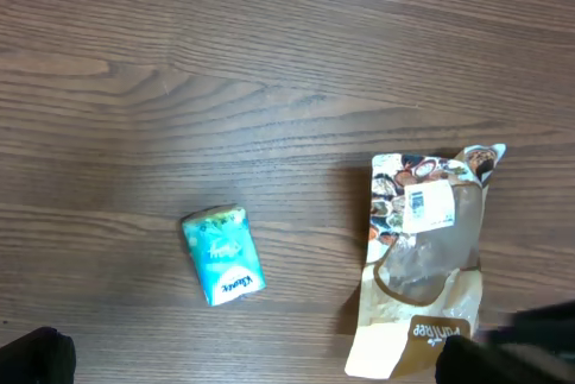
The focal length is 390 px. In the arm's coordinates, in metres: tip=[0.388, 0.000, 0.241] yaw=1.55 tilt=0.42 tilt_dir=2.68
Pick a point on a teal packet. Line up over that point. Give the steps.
Teal packet: at (218, 232)
Spot straight below the gripper: (200, 237)
Gap right in the image ≈ 0.014 m
Gap up in the image ≈ 0.004 m
Image right, in the arm's axes = (cos(yaw), sin(yaw)) = (cos(1.55), sin(1.55)) = (0.021, 1.000)
Image up, in the arm's axes = (-sin(yaw), cos(yaw)) = (-1.000, 0.021)
Move = gap right × image right + gap up × image up = 0.014 × (0.021, 1.000) + 0.004 × (-1.000, 0.021) = (-0.004, 0.014) m
Target = tip + move = (0.388, 0.000) + (-0.004, 0.014) = (0.384, 0.014) m
Distance to move = √((-0.004)² + 0.014²) = 0.015 m
Already lined up (within 0.02 m)? 0.015 < 0.02, so yes
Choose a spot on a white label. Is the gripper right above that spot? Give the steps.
White label: at (429, 203)
Spot straight below the gripper: (200, 237)
Gap right in the image ≈ 0.192 m
Gap up in the image ≈ 0.028 m
Image right, in the arm's axes = (cos(yaw), sin(yaw)) = (cos(1.55), sin(1.55)) = (0.021, 1.000)
Image up, in the arm's axes = (-sin(yaw), cos(yaw)) = (-1.000, 0.021)
Move = gap right × image right + gap up × image up = 0.192 × (0.021, 1.000) + 0.028 × (-1.000, 0.021) = (-0.024, 0.193) m
Target = tip + move = (0.388, 0.000) + (-0.024, 0.193) = (0.364, 0.193) m
Distance to move = √((-0.024)² + 0.193²) = 0.194 m
Lined up (within 0.02 m)? 0.194 ≥ 0.02, so no
